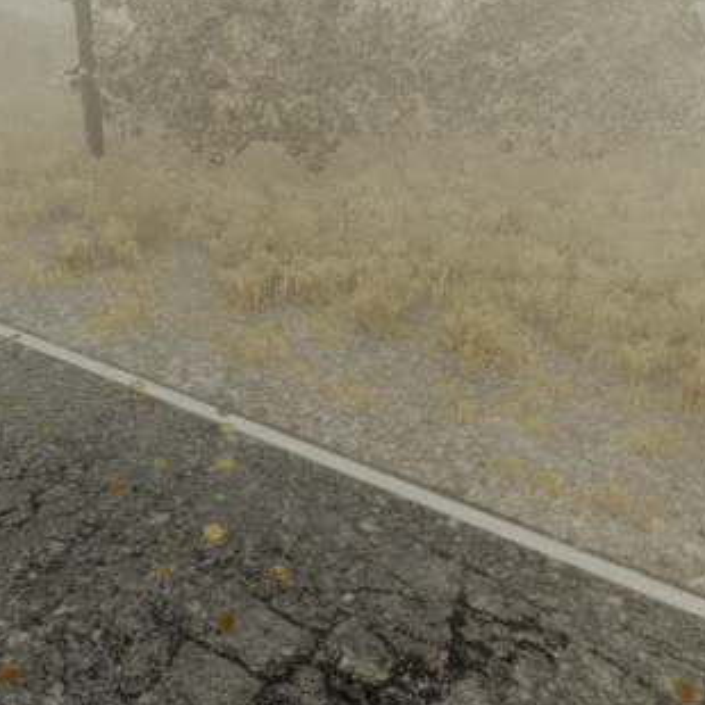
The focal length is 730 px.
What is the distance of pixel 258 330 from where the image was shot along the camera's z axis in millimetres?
7576

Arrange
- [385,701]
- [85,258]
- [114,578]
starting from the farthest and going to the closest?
[85,258] > [114,578] > [385,701]

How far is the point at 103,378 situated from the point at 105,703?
3.33 m

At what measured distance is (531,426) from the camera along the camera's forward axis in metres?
6.19

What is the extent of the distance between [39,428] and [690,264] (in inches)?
289

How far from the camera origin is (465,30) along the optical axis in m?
10.8

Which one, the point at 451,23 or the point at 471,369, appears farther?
the point at 451,23

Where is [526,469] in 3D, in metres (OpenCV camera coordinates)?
(1.37, 0.90, 5.76)

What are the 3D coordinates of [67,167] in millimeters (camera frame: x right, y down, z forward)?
(-4937, -3240, 12458)

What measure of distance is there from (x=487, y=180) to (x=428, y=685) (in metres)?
9.79

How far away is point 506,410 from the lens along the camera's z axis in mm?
6372

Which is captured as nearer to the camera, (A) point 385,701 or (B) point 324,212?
(A) point 385,701

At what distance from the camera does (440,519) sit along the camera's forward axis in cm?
501

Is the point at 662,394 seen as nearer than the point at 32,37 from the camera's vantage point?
Yes

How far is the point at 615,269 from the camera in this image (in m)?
9.09

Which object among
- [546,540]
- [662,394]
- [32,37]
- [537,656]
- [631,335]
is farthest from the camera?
[32,37]

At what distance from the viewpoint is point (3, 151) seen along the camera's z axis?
40.4 ft

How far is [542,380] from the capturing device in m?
6.82

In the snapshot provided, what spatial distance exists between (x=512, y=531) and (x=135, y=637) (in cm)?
245

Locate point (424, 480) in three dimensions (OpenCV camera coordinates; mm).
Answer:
(542, 951, 5540)

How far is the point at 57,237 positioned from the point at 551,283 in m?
6.44

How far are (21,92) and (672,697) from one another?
19.1m

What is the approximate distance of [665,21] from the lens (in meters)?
12.0
